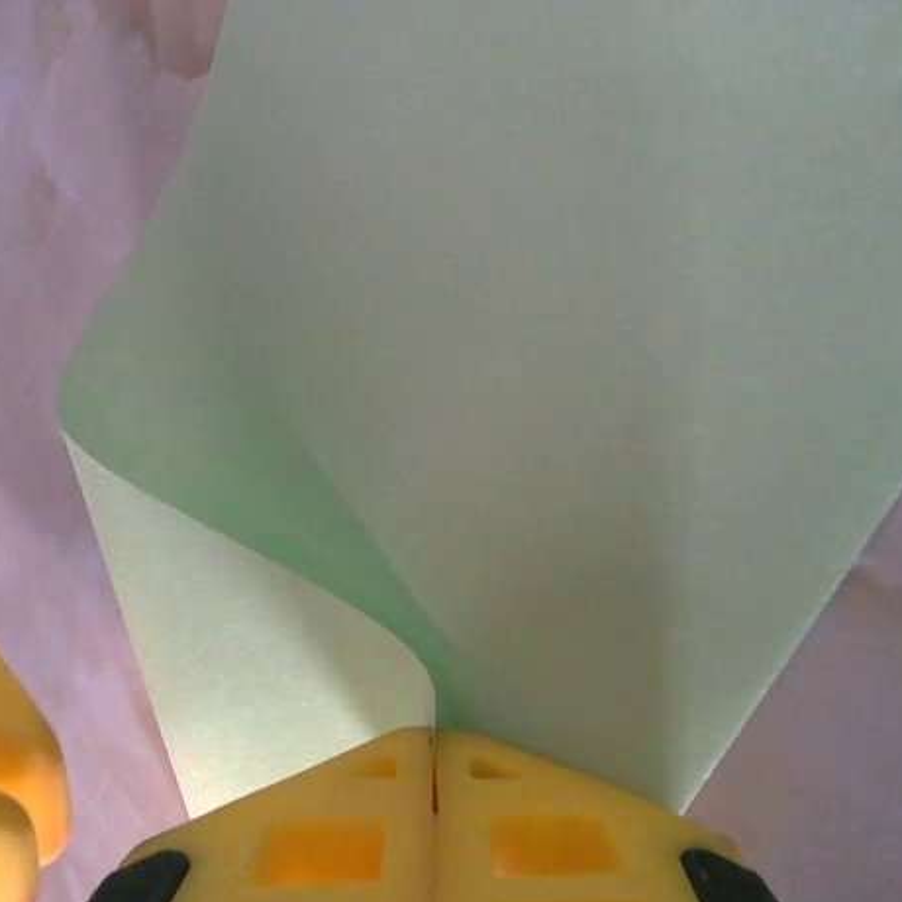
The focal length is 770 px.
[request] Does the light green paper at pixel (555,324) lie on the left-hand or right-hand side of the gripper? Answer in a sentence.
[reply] Aligning the TCP with the light green paper at pixel (555,324) requires a shift to the right.
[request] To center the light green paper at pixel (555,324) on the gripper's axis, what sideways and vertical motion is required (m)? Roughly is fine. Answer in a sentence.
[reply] To center the light green paper at pixel (555,324) on the tool axis, the gripper moves 0.01 m to the right and 0.05 m up.
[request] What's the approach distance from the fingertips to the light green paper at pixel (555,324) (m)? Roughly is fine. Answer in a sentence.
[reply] The forward distance from the fingertips along the gripper's axis to the light green paper at pixel (555,324) is 0.01 m.
